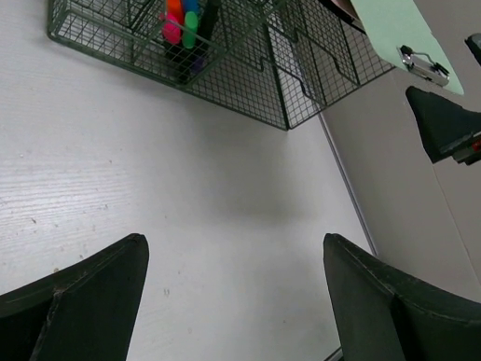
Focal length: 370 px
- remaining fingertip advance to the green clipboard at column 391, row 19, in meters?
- 0.330 m
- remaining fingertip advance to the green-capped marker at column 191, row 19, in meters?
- 0.321 m
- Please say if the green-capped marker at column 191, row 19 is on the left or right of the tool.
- Left
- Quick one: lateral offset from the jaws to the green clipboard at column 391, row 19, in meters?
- Right by 0.167 m
